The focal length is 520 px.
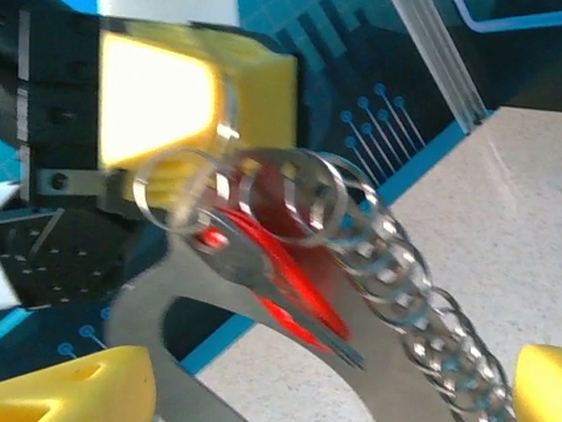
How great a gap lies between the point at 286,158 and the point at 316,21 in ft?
2.336

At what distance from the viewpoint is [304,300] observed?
4.64 inches

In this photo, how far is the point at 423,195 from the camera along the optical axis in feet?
2.495

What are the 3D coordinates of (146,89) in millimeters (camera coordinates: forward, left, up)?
(122, 31, 28)

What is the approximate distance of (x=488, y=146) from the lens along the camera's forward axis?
2.476ft

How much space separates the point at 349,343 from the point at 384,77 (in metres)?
0.761

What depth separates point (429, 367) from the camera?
132 mm

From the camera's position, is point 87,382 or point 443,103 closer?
point 87,382

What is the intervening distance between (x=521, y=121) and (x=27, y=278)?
0.705 metres

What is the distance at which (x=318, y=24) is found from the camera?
0.771 meters

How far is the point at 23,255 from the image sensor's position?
279 millimetres

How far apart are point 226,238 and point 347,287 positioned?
29mm

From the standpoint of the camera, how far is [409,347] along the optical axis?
0.421 ft

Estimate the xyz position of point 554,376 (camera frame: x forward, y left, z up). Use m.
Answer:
(0.076, -0.041, -0.025)

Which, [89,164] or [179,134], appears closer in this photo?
[179,134]

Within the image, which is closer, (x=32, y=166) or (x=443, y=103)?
(x=32, y=166)

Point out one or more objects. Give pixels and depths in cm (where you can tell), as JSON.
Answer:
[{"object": "silver split ring", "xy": [185, 183]}, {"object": "red-headed key", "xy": [291, 274], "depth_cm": 11.5}, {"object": "silvery chain", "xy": [435, 327]}]

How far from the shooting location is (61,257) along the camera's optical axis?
10.91 inches
